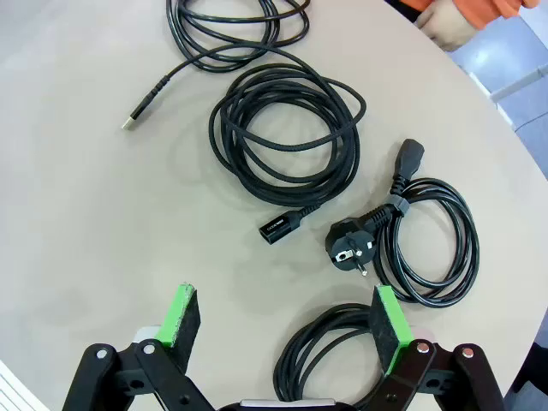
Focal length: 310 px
Nearer to camera: the round power plug located at (350, 244), or the thicker coil located at (287, 128)?
round power plug

What distance is the spot at (527, 294) from the camera at? Report lengths in centimeters. Digits only.
30.7

how far between the thicker coil located at (287, 128) and the round power plug located at (350, 244)
Report lengths in centimeters. Digits only.
11.6

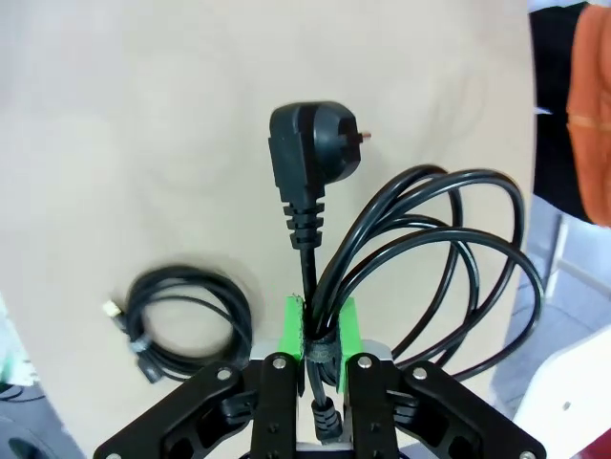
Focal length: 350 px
Nearer to camera: the spot at (81, 91), or the spot at (462, 123)?
spot at (81, 91)

What distance is the spot at (27, 89) from the camera at? Report lengths in centimeters. Digits only.
21.3

how far between the spot at (81, 91) and the spot at (30, 191)
Report lengths in centimeters. Digits only.
10.4

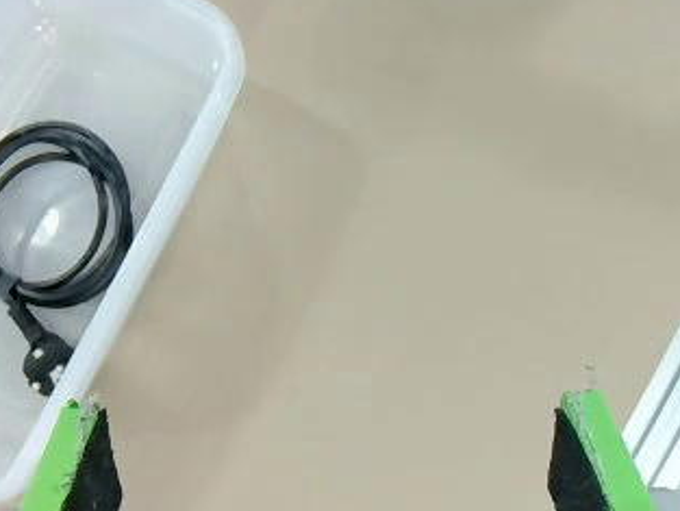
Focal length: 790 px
What distance is the spot at (42, 179) from the camera at? Report lengths in centimeters. Digits only.
54.2

how far between the spot at (287, 346) and the spot at (600, 42)
Report lengths in centimeters. Digits only.
33.2

